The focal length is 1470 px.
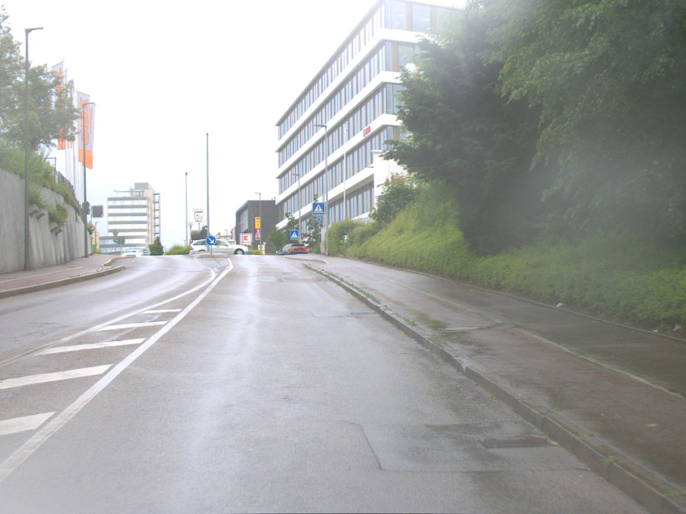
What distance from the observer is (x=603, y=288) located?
23407 mm

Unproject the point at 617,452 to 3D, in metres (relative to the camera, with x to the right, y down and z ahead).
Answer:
(1.81, 1.28, 9.70)

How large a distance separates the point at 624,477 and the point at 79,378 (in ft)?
24.9

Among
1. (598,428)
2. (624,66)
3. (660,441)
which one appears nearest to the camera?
(660,441)

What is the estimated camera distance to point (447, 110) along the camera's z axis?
37123 millimetres

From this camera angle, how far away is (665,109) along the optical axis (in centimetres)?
2227

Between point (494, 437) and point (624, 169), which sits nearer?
point (494, 437)

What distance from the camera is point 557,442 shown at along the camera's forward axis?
10754 millimetres

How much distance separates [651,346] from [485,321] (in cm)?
539

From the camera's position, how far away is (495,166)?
36623 millimetres

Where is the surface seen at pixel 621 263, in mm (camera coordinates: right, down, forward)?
(4546, 102, 23951)

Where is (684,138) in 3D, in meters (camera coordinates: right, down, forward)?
(5.22, -1.80, 22.50)

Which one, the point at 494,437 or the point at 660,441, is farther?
the point at 494,437

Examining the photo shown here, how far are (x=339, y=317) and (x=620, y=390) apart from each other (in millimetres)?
13215

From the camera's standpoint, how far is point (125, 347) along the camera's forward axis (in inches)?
732

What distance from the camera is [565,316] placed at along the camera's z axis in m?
22.7

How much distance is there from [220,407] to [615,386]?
3.54m

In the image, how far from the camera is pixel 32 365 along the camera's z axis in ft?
53.4

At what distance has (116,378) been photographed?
48.4 ft

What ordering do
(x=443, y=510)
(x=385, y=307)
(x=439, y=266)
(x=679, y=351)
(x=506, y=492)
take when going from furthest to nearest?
(x=439, y=266) → (x=385, y=307) → (x=679, y=351) → (x=506, y=492) → (x=443, y=510)

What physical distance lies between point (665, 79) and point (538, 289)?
25.6 feet

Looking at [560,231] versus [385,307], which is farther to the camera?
[560,231]

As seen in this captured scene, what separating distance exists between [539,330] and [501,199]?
17.5m
